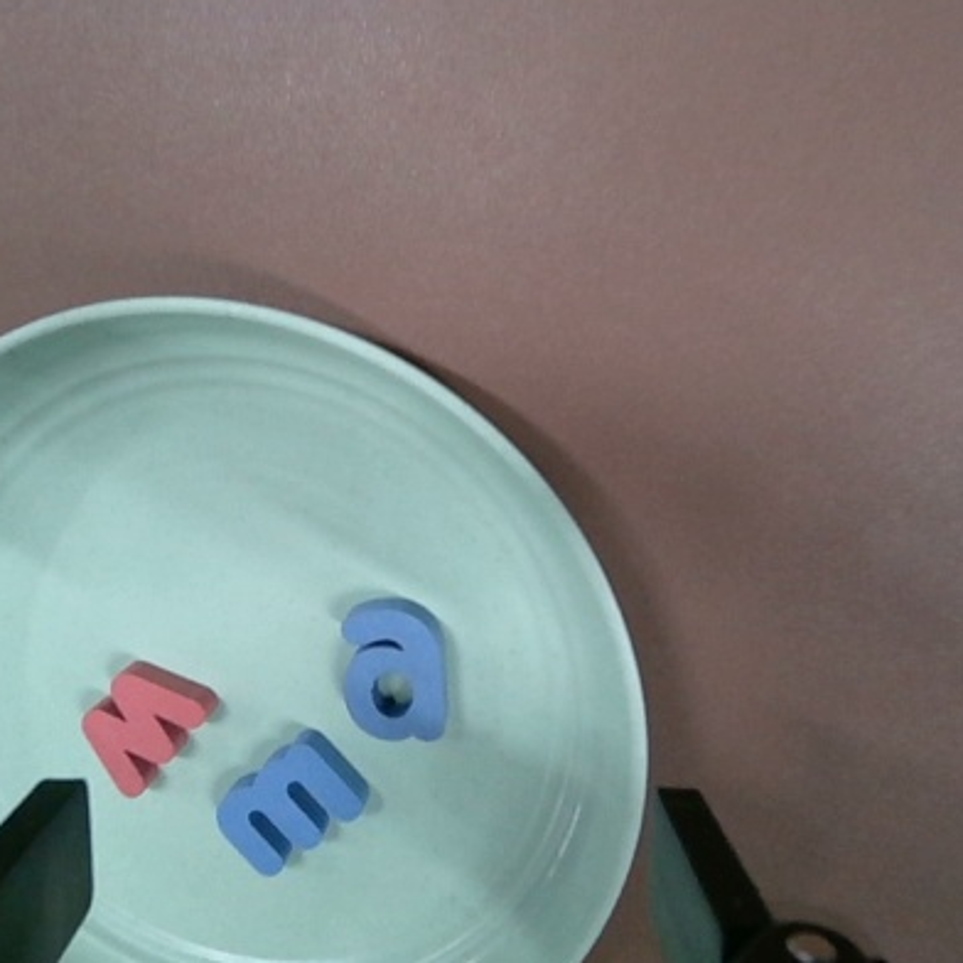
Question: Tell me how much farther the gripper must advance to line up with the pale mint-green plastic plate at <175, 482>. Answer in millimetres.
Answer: 72

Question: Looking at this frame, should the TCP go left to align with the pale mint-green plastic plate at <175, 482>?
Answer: yes

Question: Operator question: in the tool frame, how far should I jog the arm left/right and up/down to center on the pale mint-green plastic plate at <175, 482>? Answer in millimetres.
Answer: 52 left, then 54 up

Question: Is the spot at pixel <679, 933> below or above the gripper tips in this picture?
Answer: below

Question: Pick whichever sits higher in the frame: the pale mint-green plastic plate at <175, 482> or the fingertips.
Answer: the pale mint-green plastic plate at <175, 482>

